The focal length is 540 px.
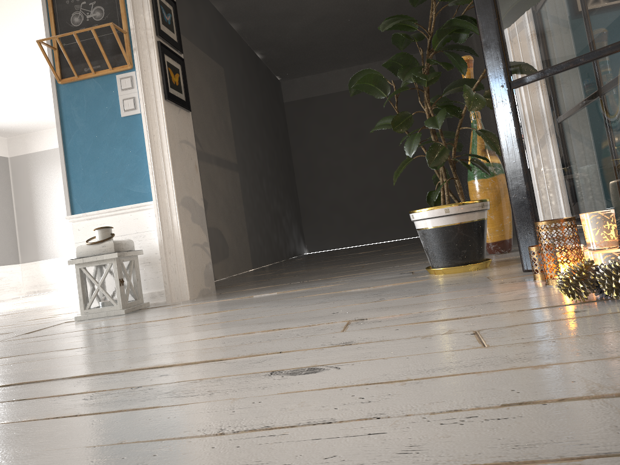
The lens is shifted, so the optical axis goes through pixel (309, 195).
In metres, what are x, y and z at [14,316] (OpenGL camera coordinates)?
(-2.26, -0.92, -4.11)

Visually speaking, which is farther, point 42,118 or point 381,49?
point 42,118

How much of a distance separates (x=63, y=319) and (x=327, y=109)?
670cm

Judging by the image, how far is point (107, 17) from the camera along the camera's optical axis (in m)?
3.24

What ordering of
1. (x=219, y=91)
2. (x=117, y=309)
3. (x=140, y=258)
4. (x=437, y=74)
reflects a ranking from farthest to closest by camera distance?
1. (x=219, y=91)
2. (x=140, y=258)
3. (x=117, y=309)
4. (x=437, y=74)

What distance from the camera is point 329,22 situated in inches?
277

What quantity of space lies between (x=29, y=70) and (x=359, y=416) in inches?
302

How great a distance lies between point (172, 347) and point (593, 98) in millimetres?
1456

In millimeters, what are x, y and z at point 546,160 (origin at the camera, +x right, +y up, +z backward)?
(786, 117, -1782)

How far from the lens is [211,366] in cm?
117

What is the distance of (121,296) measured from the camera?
2797mm

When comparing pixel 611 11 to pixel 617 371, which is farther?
pixel 611 11

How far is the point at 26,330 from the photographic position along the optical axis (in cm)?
268

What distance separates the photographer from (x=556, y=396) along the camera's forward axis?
666 mm

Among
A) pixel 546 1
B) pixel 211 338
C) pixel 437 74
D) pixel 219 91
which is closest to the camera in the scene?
pixel 211 338

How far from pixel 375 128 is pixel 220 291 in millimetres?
1451

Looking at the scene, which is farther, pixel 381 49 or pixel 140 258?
pixel 381 49

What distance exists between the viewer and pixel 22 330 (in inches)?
108

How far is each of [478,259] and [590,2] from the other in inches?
43.6

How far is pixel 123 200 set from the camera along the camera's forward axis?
3.17m

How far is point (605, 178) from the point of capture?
163 cm

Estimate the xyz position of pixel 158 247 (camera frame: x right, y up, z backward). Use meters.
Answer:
(-0.88, -0.30, -3.12)

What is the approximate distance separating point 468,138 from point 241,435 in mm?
6372
